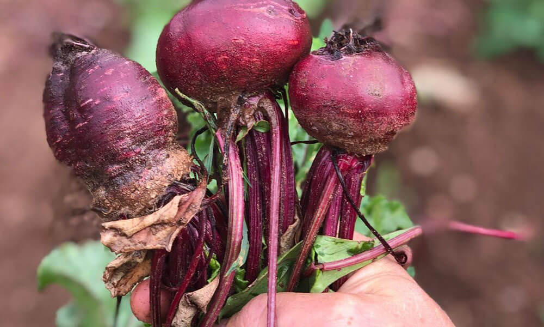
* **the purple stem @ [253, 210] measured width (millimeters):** 7
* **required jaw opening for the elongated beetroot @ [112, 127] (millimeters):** 55
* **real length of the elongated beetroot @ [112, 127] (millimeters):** 85
